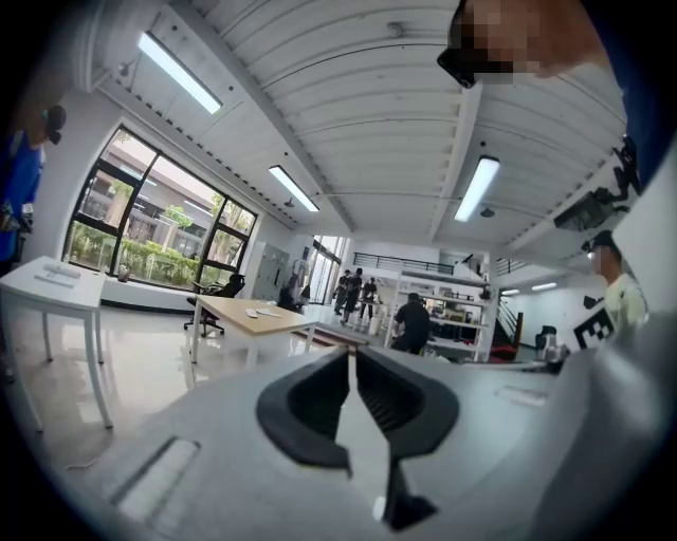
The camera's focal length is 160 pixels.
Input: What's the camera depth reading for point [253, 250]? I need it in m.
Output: 3.27 m
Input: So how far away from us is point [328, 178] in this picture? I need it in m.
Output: 2.26 m
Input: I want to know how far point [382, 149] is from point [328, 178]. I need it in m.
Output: 1.00 m
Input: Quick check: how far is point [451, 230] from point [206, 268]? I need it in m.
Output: 4.99 m
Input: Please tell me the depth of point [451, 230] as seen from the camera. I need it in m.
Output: 2.83 m
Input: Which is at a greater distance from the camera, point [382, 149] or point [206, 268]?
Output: point [206, 268]
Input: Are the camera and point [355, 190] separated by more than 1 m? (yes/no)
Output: yes
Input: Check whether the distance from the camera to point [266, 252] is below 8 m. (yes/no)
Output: yes
